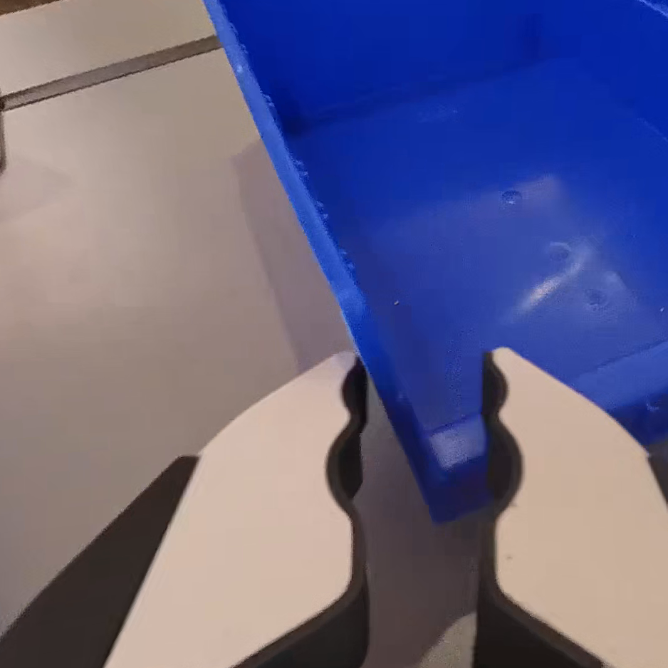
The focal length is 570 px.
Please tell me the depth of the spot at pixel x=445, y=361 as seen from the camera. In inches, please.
8.6 inches
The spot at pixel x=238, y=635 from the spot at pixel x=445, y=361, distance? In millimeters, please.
165 millimeters
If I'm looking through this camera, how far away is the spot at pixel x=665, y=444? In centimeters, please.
17.6 centimeters
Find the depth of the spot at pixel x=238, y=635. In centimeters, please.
6.5 centimeters
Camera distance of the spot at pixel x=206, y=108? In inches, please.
15.7 inches
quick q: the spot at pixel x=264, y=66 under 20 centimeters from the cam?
no
